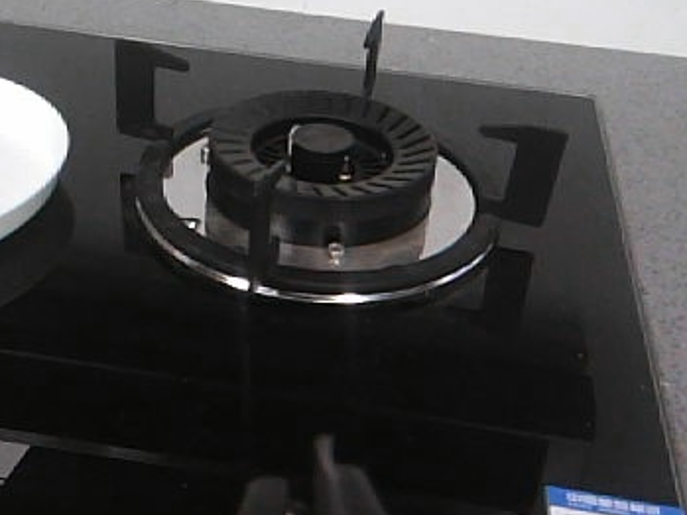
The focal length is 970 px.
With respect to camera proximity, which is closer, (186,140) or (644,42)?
(186,140)

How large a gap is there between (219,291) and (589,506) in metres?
0.172

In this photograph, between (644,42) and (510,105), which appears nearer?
(510,105)

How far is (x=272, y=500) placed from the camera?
0.103 meters

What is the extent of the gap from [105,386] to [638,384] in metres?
0.207

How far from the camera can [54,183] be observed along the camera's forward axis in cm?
44.5

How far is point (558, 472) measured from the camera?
1.125 feet

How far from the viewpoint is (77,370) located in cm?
36.1

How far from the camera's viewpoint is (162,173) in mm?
470

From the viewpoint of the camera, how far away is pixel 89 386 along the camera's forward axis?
13.96 inches

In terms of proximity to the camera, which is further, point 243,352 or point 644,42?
point 644,42

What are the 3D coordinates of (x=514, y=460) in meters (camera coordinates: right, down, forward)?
(0.060, 0.072, 0.345)

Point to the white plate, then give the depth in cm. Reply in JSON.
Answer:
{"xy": [6, 130], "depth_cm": 48.8}

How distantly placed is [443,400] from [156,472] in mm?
112

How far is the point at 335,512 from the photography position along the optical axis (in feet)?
0.327

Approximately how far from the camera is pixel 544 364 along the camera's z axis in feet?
1.291

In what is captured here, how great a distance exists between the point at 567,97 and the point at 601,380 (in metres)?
0.282

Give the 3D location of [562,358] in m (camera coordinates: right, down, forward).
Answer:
(0.088, 0.041, 0.397)
